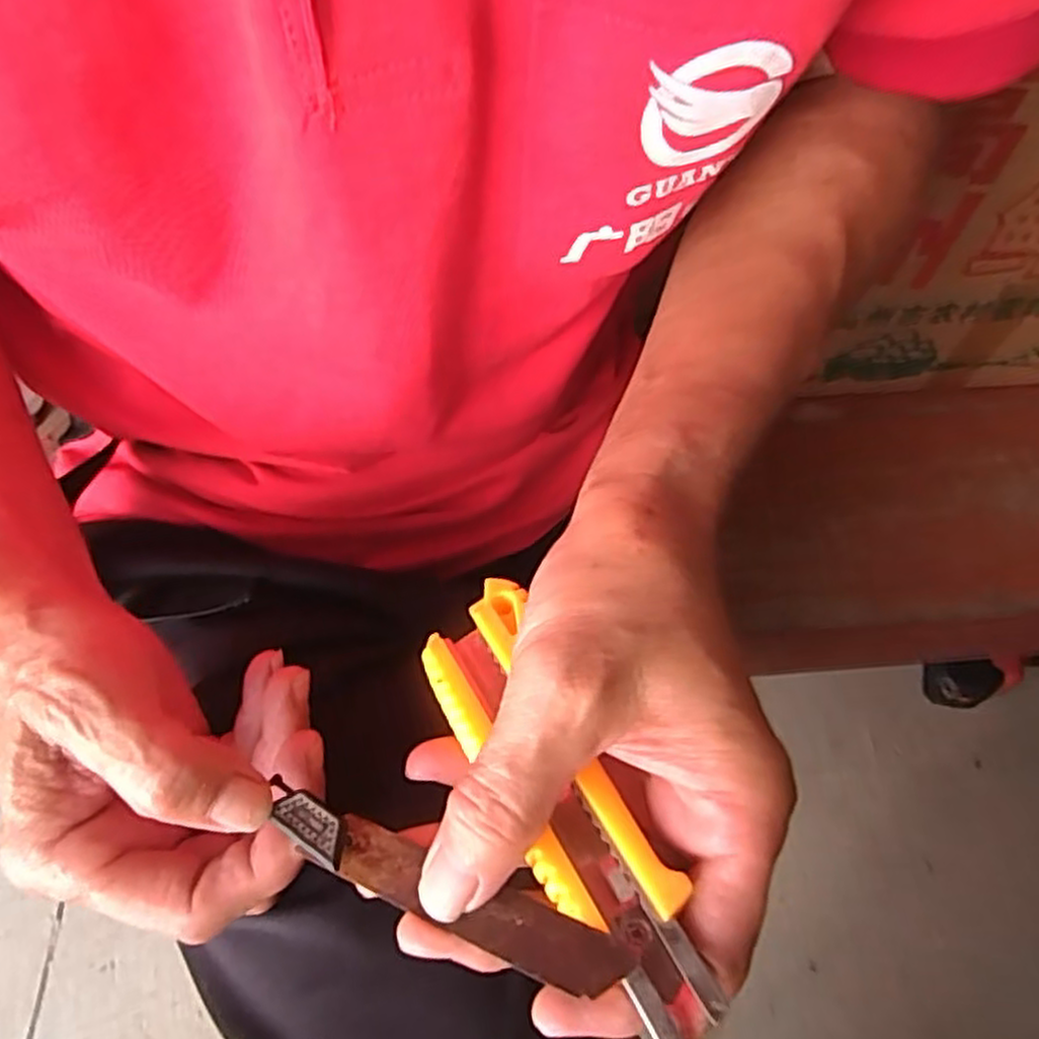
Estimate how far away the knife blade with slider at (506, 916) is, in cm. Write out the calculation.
Opposite edges: (273, 803), (622, 981)
Actual size ≈ 10.5 cm
Size in pixels = √((622 - 273)² + (981 - 803)²) = 392 px
Focal length ≈ 770 px
Distance from the camera = focal length · actual size / size in pixels = 770 · 10.5 / 392 = 20.6 cm
